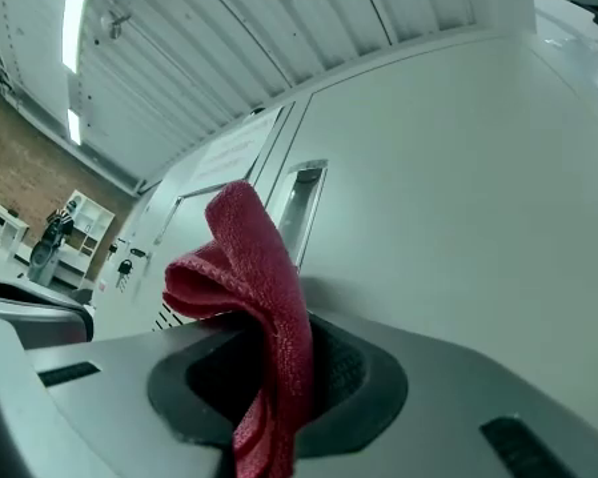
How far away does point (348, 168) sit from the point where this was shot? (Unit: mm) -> 144 mm
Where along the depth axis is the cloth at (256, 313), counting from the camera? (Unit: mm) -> 79 mm
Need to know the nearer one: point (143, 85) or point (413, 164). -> point (413, 164)
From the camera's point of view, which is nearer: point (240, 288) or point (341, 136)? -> point (240, 288)
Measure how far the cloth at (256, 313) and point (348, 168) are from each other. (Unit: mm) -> 119 mm
